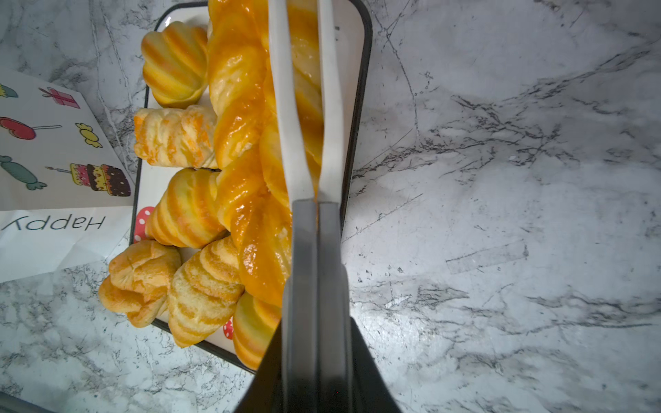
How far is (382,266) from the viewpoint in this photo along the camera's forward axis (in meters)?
0.214

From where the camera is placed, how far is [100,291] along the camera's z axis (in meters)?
0.251

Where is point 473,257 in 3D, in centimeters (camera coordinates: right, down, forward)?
(12.6, 4.4, 19.2)

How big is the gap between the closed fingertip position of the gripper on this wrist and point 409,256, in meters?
0.134

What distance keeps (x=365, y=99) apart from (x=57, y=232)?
1.141 ft

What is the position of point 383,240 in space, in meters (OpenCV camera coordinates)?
(0.057, 0.035, 0.214)

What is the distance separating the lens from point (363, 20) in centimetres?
20.2

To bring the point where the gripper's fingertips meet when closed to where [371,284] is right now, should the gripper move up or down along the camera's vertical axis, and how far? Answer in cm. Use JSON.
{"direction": "down", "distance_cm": 2.2}

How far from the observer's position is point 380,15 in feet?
0.702

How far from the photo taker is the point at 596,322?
168 millimetres

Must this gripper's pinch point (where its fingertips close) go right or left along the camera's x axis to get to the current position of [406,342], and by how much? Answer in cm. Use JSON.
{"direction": "right", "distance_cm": 7.1}

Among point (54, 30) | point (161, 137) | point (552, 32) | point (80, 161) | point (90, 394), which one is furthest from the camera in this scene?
point (54, 30)

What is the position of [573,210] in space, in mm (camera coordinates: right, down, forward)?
(187, 7, 172)

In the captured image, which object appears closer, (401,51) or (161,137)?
(401,51)

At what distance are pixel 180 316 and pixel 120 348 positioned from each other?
21.4 cm

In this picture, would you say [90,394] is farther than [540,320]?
Yes

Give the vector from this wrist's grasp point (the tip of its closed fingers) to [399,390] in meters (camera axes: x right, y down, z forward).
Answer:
(0.066, 0.111, 0.116)

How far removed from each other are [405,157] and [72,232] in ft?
1.215

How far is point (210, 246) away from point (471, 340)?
0.804ft

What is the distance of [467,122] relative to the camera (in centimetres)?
19.3

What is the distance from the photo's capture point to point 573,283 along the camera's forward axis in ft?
0.563

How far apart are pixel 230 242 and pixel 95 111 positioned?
321 mm

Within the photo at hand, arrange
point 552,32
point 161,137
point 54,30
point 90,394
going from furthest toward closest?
point 54,30
point 90,394
point 161,137
point 552,32

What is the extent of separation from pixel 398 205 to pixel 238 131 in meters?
0.148

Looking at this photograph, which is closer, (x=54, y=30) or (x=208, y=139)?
(x=208, y=139)

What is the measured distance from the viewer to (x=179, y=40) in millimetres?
235

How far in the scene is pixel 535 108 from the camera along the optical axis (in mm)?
178
